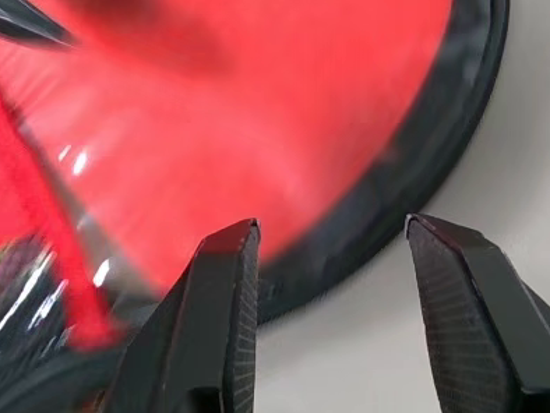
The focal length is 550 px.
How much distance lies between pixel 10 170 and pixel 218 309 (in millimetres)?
126

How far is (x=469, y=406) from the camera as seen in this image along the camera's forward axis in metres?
0.072

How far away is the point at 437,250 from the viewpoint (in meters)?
0.085

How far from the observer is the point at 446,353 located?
8.1 cm

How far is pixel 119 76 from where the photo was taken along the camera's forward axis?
0.572ft

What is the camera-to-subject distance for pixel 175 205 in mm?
156

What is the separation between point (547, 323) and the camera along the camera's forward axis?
0.067 meters

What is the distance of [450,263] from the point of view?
0.078 metres

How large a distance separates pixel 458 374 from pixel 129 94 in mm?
133

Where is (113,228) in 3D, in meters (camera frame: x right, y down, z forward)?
(-0.046, 0.006, 0.158)

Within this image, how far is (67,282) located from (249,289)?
9.5cm

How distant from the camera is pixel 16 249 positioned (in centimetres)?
16.1

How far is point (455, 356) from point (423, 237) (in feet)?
0.076

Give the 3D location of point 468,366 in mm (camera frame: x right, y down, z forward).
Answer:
(25, 21, 72)

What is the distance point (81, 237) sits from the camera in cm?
15.9

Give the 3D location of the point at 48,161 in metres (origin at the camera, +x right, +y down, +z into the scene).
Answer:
(-0.070, -0.014, 0.168)

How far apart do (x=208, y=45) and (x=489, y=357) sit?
0.134 m

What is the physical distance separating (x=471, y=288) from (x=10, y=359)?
4.98 inches
